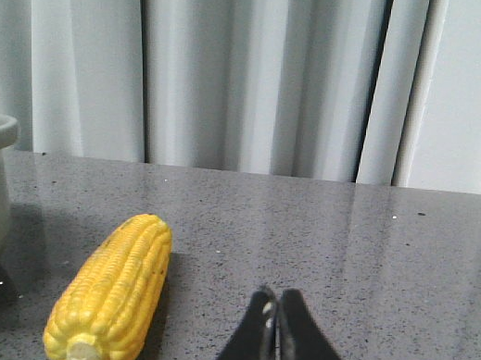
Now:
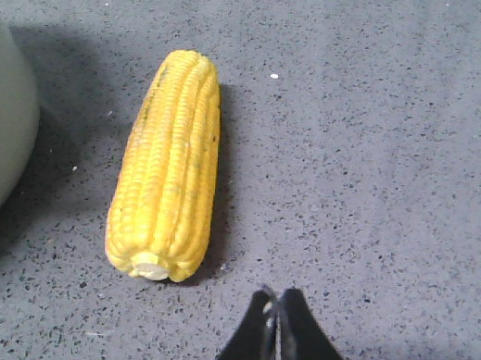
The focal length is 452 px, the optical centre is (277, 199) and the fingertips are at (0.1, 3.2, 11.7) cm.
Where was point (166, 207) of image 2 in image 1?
[114, 295]
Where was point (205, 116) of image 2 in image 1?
[158, 252]
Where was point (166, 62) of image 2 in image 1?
[131, 218]
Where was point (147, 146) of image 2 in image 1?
[105, 258]
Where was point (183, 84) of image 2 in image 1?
[144, 229]
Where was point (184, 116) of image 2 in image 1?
[141, 245]
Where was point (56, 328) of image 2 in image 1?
out of view
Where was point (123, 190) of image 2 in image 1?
[76, 284]
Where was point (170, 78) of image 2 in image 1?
[133, 225]
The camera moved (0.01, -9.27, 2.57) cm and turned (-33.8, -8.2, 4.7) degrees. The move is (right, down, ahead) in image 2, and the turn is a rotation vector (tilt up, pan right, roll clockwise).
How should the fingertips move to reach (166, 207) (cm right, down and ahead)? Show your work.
Same point in image 1: (114, 295)
Lens distortion: small
Corrected for the turn = (114, 295) rotated by (33.8, 8.2, -4.7) degrees = (177, 31)
Disparity in y = 31 − 207 = -176 px
Pixels from centre = 31 − 199 = -168 px
Depth = (focal length × move down − pixels from centre × move ahead) ÷ disparity = (452 × (-9.27) − (-168) × 2.57) ÷ (-176) = (-4190.04 − (-431.76)) ÷ (-176) = -3758.28 ÷ (-176) = 21.4 cm
Right of the camera = (x − centre x) × depth ÷ focal length = (166 − 277) × 21.4 ÷ 452 = -5.3 cm
Down from the camera = (y − centre y) × depth ÷ focal length = (207 − 199) × 21.4 ÷ 452 = 0.4 cm
From the fingertips = (right, down, depth) − fingertips = (-5.3, 0.4, 21.4) − (0.1, 3.2, 11.7) = (-5.4, -2.8, 9.7) cm
Would closing now pinch that exact spot? no
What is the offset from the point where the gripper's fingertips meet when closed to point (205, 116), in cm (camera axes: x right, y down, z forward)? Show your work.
Same point in image 1: (158, 252)
Lens distortion: small
Corrected for the turn = (158, 252) rotated by (33.8, 8.2, -4.7) degrees = (211, -22)
Disparity in y = -22 − 116 = -138 px
Pixels from centre = -22 − 199 = -221 px
Depth = (focal length × move down − pixels from centre × move ahead) ÷ disparity = (452 × (-9.27) − (-221) × 2.57) ÷ (-138) = (-4190.04 − (-567.97)) ÷ (-138) = -3622.07 ÷ (-138) = 26.2 cm
Right of the camera = (x − centre x) × depth ÷ focal length = (205 − 277) × 26.2 ÷ 452 = -4.2 cm
Down from the camera = (y − centre y) × depth ÷ focal length = (116 − 199) × 26.2 ÷ 452 = -4.8 cm
From the fingertips = (right, down, depth) − fingertips = (-4.2, -4.8, 26.2) − (0.1, 3.2, 11.7) = (-4.3, -8.0, 14.5) cm
Would closing now pinch that exact spot? no
